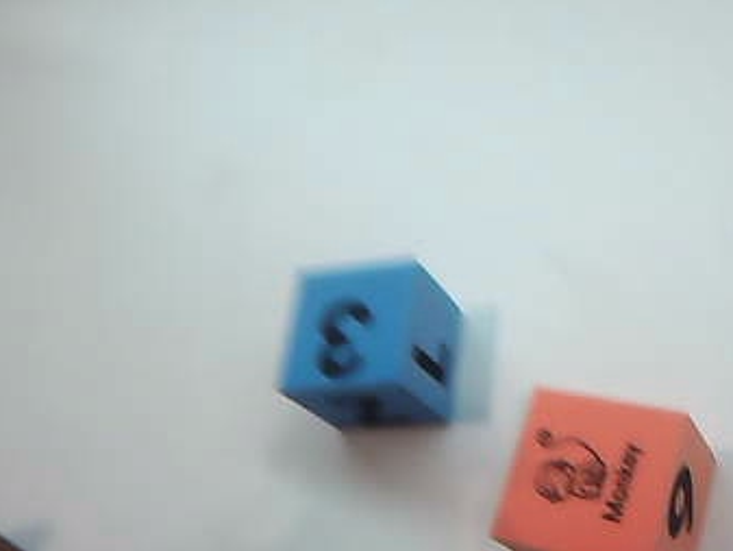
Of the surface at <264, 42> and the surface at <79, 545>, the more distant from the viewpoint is the surface at <264, 42>.
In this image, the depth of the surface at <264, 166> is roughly 19.8 inches.
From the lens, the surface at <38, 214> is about 22.3 inches away.
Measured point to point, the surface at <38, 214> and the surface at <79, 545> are 8.0 inches apart.
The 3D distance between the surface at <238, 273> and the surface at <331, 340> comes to 4.9 inches.
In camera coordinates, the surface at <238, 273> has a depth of 18.7 inches.
